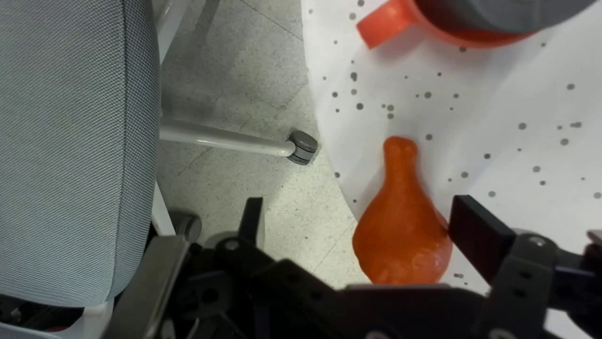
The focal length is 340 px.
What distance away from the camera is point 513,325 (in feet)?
0.230

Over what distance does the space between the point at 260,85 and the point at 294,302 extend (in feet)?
2.243

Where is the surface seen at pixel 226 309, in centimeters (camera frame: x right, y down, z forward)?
(-2.2, 4.1, 10.2)

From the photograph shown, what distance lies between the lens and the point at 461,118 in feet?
0.525

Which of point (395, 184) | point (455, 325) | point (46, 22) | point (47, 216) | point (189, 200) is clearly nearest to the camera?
point (455, 325)

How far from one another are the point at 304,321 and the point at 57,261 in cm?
41.7

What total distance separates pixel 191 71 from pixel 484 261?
2.423 ft

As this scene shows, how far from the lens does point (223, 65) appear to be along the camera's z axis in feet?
2.401

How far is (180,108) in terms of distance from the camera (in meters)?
0.782

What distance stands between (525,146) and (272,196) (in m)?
0.676

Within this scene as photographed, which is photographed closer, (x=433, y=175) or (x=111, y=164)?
(x=433, y=175)

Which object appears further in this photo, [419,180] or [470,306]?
[419,180]

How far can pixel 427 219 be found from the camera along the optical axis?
0.500 feet

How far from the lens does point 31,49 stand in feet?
1.000

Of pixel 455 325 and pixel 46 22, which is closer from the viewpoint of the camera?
pixel 455 325

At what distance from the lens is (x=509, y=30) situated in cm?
9.1

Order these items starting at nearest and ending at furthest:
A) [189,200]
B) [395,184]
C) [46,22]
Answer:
[395,184]
[46,22]
[189,200]

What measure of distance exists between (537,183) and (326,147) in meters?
0.100

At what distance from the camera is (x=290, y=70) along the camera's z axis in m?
0.703

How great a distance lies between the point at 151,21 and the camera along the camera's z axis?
0.315 m

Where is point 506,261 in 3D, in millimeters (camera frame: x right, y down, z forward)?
(56, 25, 94)

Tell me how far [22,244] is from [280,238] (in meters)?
0.528

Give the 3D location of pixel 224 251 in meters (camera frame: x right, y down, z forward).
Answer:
(-0.024, 0.025, 0.108)
